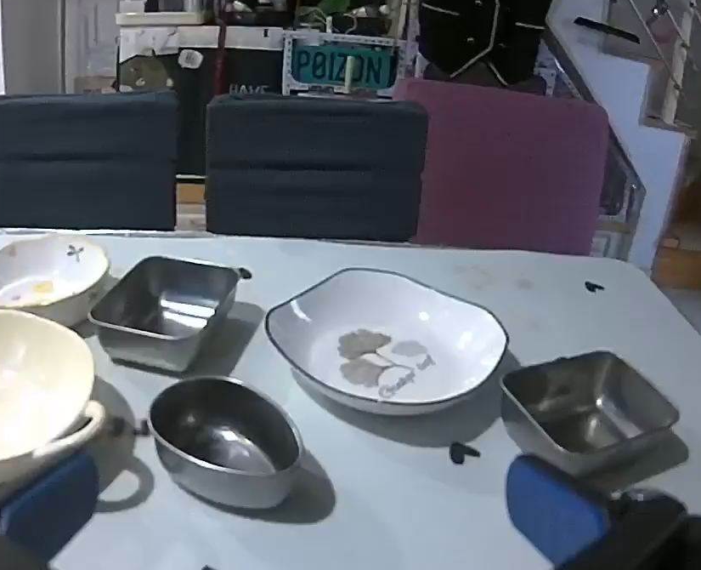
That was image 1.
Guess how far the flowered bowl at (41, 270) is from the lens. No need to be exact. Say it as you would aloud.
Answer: Sixty-four centimetres.
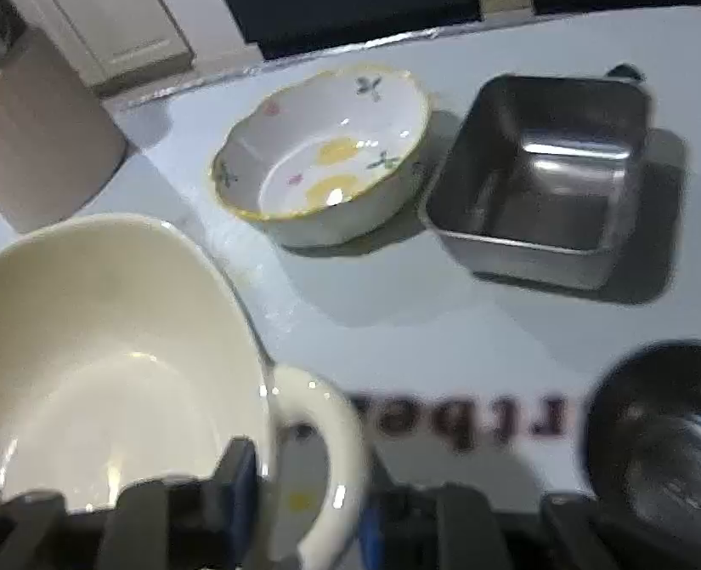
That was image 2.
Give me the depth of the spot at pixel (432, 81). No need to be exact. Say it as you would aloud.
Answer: Forty-seven centimetres.
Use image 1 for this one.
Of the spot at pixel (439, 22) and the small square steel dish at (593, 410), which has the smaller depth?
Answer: The small square steel dish at (593, 410).
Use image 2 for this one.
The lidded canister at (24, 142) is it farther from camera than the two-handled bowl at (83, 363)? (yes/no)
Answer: Yes.
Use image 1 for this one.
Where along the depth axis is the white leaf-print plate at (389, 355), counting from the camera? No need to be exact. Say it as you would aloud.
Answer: Fifty-eight centimetres.
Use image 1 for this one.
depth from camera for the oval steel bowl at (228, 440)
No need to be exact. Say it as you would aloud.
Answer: Forty-five centimetres.
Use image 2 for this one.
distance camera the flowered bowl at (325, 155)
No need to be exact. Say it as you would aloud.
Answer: Forty-five centimetres.
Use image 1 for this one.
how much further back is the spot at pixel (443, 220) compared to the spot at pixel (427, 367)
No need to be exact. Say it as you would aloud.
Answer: One hundred fifty-nine centimetres.
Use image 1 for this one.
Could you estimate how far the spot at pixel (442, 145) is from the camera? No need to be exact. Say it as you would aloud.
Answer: Two hundred six centimetres.
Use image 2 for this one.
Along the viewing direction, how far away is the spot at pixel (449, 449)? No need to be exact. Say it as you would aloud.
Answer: Twenty-eight centimetres.
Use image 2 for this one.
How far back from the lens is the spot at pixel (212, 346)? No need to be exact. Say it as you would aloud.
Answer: Eighteen centimetres.
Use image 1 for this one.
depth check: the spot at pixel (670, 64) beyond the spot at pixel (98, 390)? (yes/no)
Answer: Yes.
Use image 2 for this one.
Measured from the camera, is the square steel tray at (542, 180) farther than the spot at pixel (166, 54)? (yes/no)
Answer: No.
